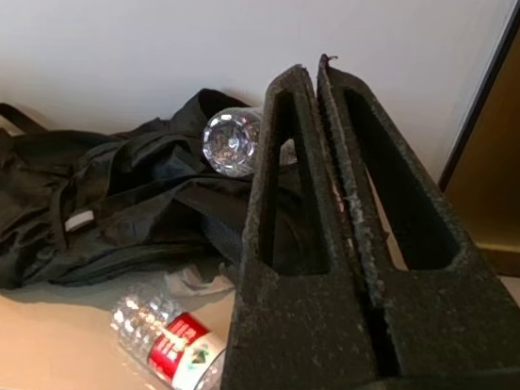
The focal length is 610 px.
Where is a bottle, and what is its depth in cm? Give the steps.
Pixel: (165, 337)
Endpoints: (155, 375), (199, 321)
Apparent span = sqrt((199 - 155)^2 + (375 - 321)^2) = 70 px
Physical span: about 6.9 cm
Depth = focal length * physical span / apparent span = 610 * 6.9 / 70 = 60.1 cm
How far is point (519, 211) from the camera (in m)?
0.947
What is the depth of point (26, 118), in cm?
83.0
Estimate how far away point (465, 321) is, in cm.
7.4
